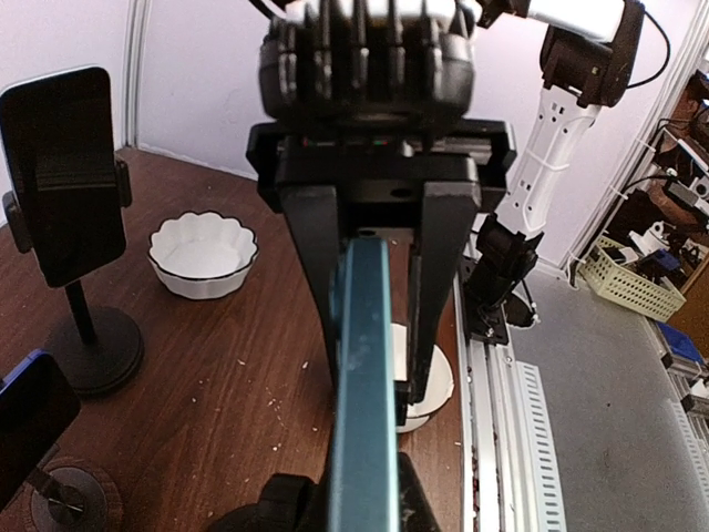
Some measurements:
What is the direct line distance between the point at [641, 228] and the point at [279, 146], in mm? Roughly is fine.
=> Looks like 1431 mm.
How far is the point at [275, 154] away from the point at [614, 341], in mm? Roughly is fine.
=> Somewhere around 710 mm.
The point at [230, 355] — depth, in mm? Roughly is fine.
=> The camera is 370 mm from the point at [230, 355].
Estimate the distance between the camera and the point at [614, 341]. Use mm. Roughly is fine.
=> The depth is 597 mm.
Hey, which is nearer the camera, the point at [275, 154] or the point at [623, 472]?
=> The point at [275, 154] is nearer the lens.
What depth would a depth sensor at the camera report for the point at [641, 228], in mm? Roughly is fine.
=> The camera is 1100 mm from the point at [641, 228].
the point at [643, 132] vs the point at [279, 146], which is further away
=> Probably the point at [643, 132].
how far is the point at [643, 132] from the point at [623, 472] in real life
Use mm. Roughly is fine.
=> Roughly 595 mm.
